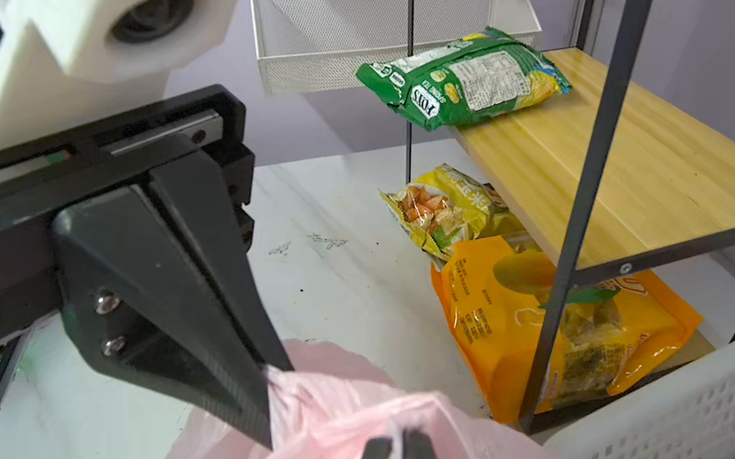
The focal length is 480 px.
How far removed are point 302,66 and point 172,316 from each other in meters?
0.423

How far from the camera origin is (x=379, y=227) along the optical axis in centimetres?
57.7

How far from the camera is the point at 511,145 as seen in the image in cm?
36.8

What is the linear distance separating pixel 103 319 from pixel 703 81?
625mm

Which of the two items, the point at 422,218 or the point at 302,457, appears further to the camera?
the point at 422,218

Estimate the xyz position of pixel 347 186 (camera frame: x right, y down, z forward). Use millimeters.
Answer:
(-25, -57, 642)

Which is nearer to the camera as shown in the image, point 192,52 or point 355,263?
point 192,52

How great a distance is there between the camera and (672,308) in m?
0.371

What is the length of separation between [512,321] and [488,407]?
0.074 metres

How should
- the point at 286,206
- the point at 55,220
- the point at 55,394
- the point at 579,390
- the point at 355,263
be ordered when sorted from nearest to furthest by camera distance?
the point at 55,220 → the point at 579,390 → the point at 55,394 → the point at 355,263 → the point at 286,206

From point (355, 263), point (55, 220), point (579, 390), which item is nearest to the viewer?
point (55, 220)

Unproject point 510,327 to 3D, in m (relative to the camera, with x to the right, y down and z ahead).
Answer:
(0.113, 0.071, 0.376)

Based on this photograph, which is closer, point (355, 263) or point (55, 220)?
point (55, 220)

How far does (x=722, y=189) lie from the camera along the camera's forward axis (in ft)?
1.020

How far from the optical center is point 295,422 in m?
0.113

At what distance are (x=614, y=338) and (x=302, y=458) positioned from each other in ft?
1.049

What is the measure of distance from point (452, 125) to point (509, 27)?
11.15 inches

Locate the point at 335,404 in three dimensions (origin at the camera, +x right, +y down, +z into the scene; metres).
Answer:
(-0.007, 0.037, 0.112)

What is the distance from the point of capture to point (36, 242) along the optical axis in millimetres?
129

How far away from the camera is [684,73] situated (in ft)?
1.776

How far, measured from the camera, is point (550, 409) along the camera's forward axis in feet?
1.248

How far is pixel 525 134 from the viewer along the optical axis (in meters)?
0.378
